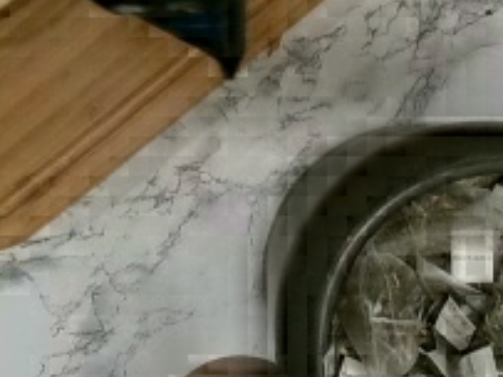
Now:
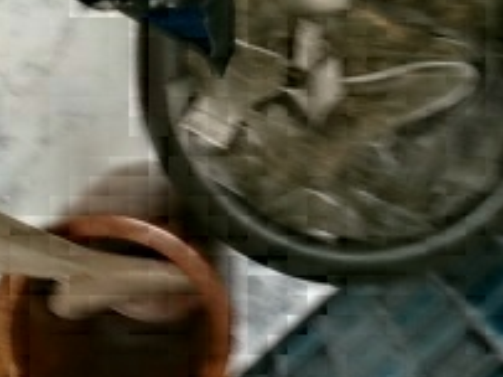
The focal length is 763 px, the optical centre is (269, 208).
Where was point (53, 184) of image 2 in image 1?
[146, 376]
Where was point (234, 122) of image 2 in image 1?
out of view
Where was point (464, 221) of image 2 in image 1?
out of view
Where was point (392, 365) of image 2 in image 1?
out of view
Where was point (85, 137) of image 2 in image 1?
[182, 334]
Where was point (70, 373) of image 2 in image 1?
out of view
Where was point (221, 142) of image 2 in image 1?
out of view
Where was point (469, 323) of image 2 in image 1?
out of view
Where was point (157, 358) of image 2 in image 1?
out of view
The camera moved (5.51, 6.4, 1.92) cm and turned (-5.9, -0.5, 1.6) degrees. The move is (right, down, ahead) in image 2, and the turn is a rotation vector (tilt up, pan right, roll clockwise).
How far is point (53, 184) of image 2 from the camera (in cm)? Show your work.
Same point in image 1: (146, 376)
Lens distortion: small
Corrected for the turn = (146, 376) rotated by (5.9, 0.5, -1.6) degrees = (158, 298)
Parallax in y = 298 - 184 = 114 px
Pixels from centre = 298 - 208 = 90 px
Depth = (focal length · move down - pixels from centre · move ahead) / parallax = (763 · 6.4 - 90 · 1.92) / 114 = (4883.2 - 172.8) / 114 = 4710.4 / 114 = 41.3 cm
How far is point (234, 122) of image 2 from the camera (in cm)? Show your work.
Same point in image 1: out of view, so can't triangulate
Depth ≈ 25.8 cm
